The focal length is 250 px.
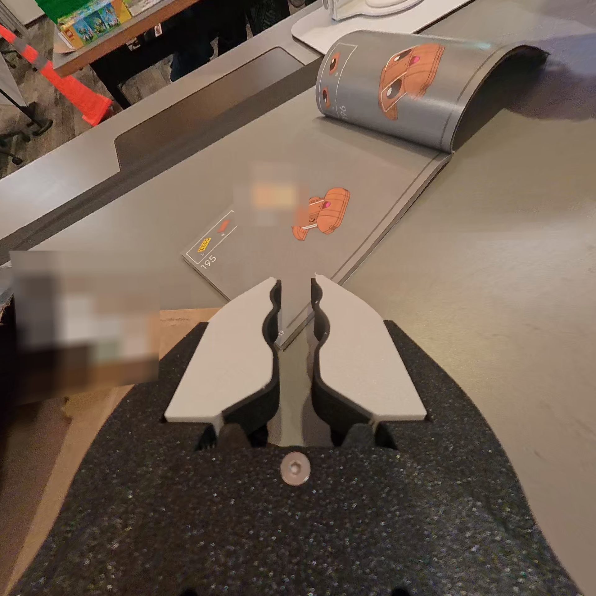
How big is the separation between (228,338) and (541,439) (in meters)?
0.148

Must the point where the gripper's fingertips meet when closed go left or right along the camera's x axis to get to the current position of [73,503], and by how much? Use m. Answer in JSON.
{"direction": "left", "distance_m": 0.042}

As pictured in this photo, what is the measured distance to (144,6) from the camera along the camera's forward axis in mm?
1037

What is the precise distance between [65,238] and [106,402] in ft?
0.671

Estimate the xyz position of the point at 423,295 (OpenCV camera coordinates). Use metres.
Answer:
(0.078, -0.002, 0.155)

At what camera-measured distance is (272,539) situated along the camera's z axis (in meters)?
0.041

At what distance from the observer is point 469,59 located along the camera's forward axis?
6.18 inches

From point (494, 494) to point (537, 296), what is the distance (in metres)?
0.137

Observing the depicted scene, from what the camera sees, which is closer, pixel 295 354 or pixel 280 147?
pixel 295 354

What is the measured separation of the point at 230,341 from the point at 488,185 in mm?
203

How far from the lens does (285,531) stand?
0.042 metres

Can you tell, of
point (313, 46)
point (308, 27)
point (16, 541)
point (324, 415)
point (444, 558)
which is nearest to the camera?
point (444, 558)

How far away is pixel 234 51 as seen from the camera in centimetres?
36.1

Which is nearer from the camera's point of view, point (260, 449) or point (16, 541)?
point (260, 449)

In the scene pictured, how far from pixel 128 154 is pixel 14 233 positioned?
162 millimetres

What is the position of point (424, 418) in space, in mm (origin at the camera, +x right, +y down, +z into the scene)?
(32, 30, 63)

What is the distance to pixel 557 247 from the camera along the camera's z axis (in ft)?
0.484

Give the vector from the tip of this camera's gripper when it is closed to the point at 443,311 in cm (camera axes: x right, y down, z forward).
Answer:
(8.7, 1.8, 0.4)

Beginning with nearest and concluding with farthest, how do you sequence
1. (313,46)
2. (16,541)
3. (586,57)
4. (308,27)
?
1. (16,541)
2. (586,57)
3. (313,46)
4. (308,27)

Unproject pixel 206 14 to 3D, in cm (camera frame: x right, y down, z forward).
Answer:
(-43.0, -133.8, 118.1)

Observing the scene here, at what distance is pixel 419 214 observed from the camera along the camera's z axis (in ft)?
0.588

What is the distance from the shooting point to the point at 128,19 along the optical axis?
3.341ft

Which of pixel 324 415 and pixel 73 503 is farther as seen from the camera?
pixel 324 415

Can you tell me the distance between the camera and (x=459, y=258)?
15.9 cm

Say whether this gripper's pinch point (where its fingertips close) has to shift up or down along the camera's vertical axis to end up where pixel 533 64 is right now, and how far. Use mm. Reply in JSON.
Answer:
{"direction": "up", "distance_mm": 188}

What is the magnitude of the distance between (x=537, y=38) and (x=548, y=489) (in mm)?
353

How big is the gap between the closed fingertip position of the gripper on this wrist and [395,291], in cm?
6.5
